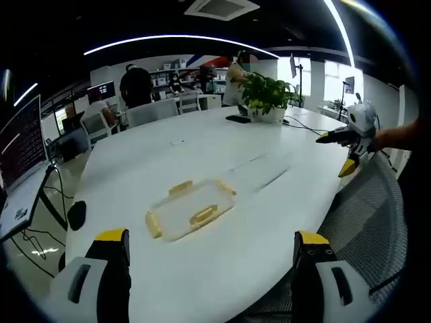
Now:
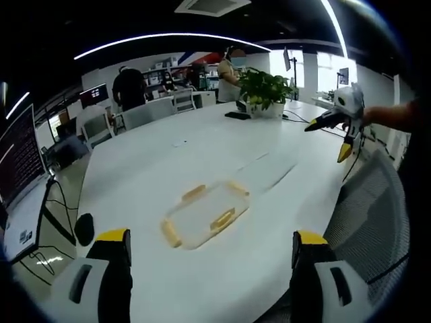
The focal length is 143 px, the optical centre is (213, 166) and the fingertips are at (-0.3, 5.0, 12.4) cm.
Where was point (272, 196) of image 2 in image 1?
[260, 197]
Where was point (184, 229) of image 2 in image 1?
[166, 221]
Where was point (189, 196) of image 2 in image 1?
[175, 191]
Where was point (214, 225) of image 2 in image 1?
[193, 219]
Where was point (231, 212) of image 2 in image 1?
[212, 209]
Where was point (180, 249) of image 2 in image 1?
[160, 240]
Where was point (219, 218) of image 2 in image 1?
[199, 213]
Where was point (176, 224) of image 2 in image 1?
[159, 216]
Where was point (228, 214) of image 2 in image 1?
[209, 211]
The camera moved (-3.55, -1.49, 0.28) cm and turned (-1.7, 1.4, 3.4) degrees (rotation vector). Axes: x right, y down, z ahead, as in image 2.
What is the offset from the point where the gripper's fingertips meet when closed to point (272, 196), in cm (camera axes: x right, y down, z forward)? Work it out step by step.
In image 1: (260, 197)
Lens distortion: too large to triangulate
Estimated depth ≈ 31.3 cm
Right of the camera ≈ 14.0 cm
Down from the camera ≈ 7.2 cm
Offset = (right, down, depth) - fingertips = (14.0, 7.2, 31.3) - (-0.3, 5.0, 12.4) = (14.3, 2.2, 18.9) cm
Would the fingertips close on that exact spot? no
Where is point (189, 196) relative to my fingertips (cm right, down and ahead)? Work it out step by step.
In image 1: (175, 191)
Lens distortion: small
Corrected for the turn = (175, 191) rotated by (1.7, -1.4, -3.4) degrees = (173, 189)
Shift in x = 173 - 189 = -16 px
Pixels from centre = 173 - 213 = -40 px
Depth = (focal length * move right - pixels from centre * move ahead) / shift = (143 * (-3.55) - (-40) * 0.28) / (-16) = (-507.65 - (-11.2)) / (-16) = -496.45 / (-16) = 31.0 cm
Right of the camera ≈ -5.3 cm
Down from the camera ≈ 6.8 cm
Offset = (right, down, depth) - fingertips = (-5.3, 6.8, 31.0) - (-0.3, 5.0, 12.4) = (-5.0, 1.8, 18.6) cm
Would the fingertips close on that exact spot? no
